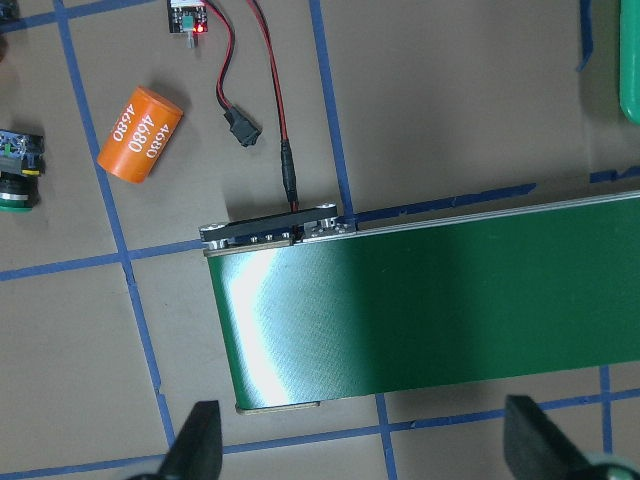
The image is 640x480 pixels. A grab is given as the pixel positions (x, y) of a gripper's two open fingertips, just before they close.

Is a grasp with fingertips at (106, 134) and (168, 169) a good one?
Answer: Yes

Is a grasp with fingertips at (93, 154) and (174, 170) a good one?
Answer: Yes

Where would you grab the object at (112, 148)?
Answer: [[120, 105], [182, 150]]

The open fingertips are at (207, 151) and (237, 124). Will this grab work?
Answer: No

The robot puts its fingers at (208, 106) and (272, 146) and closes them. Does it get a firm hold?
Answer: Yes

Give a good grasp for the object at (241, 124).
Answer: [[226, 141], [255, 110]]

